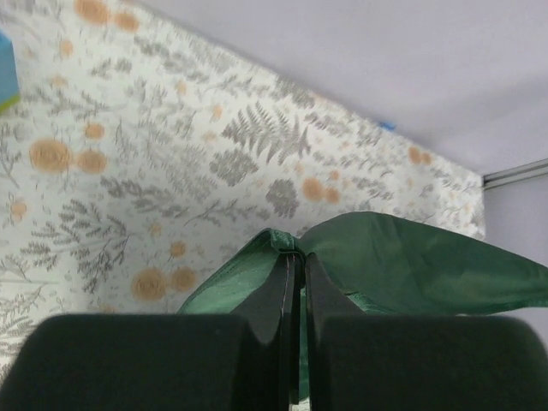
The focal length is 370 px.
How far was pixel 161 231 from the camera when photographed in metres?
0.473

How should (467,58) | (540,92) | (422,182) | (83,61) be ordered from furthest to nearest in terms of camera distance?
(422,182) > (540,92) > (467,58) > (83,61)

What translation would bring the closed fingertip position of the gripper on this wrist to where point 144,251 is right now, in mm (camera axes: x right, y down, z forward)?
(-167, 35, 310)

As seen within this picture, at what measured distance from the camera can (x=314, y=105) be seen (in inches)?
25.38

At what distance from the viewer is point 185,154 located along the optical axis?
20.04 inches

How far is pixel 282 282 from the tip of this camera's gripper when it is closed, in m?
0.044

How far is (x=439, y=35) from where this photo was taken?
1.617 ft

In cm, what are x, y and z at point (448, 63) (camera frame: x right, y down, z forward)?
(26.8, -21.8, 54.3)

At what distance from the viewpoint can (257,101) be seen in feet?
1.922

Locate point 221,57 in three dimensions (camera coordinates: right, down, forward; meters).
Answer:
(-0.078, -0.224, 0.569)

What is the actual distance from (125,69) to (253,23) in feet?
0.603

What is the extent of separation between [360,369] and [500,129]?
81.2 cm

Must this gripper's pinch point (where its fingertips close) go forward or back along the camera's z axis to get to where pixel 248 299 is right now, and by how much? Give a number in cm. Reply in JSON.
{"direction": "back", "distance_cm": 5.5}

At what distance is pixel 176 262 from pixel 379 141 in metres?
0.451

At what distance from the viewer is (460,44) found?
50.3 cm

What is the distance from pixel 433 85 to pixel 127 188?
499mm

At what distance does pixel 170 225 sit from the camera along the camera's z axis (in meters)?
0.480

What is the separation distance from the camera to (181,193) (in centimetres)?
49.5

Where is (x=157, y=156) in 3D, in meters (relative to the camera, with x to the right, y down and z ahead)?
(-0.148, -0.063, 0.491)

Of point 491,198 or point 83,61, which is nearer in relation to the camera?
point 83,61

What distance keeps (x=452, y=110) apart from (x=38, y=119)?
0.639m

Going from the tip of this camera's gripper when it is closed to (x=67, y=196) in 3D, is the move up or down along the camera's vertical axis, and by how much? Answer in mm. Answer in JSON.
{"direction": "up", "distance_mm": 30}

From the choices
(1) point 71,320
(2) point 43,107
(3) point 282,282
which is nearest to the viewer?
(1) point 71,320

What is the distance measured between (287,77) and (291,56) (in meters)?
0.050

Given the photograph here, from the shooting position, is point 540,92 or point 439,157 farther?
point 439,157

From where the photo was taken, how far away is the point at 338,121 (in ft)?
2.186

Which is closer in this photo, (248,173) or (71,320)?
(71,320)
